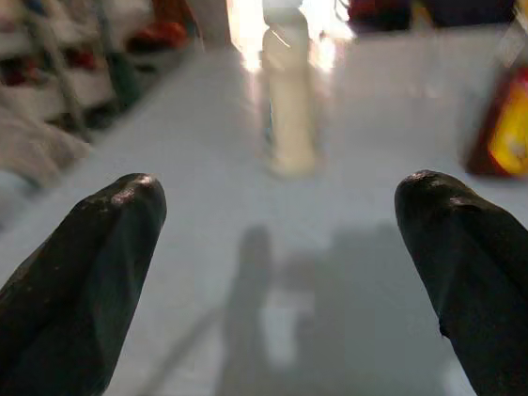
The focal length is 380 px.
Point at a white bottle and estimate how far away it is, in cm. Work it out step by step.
Position in the image: (287, 89)
Opposite edges: (266, 85), (311, 81)
Apparent size = √((311 - 266)² + (85 - 81)²) = 45 px
Real size ≈ 3.3 cm
Depth = focal length × real size / apparent size = 380 × 3.3 / 45 = 27.9 cm
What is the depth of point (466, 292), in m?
0.072
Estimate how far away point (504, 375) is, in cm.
6.5
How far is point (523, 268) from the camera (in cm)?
6.2
